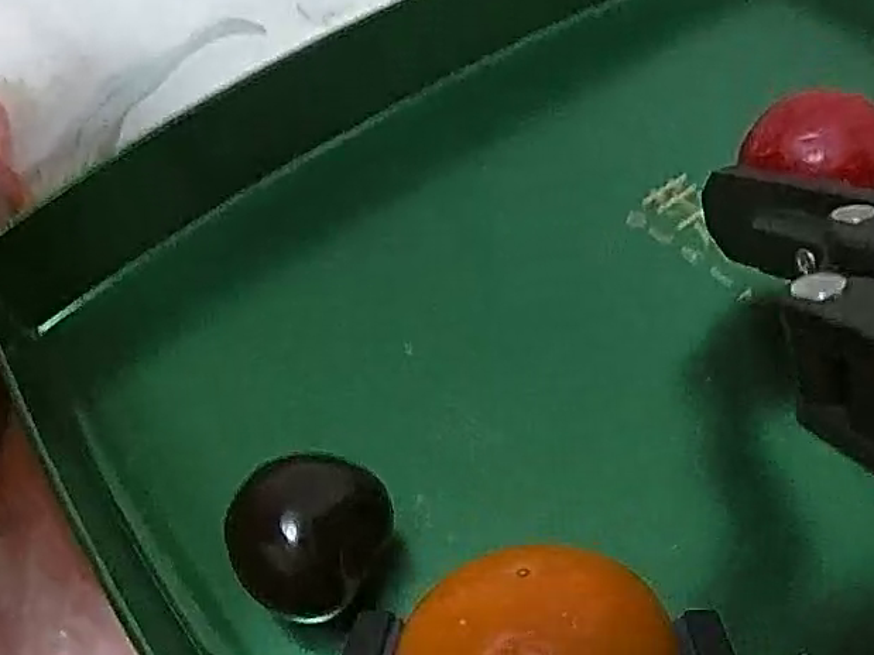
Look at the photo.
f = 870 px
the dark fruit located at (x=309, y=521) width = 1.1 inches
est. distance the dark fruit located at (x=309, y=521) to the small red tomato located at (x=843, y=139) = 4.6 inches
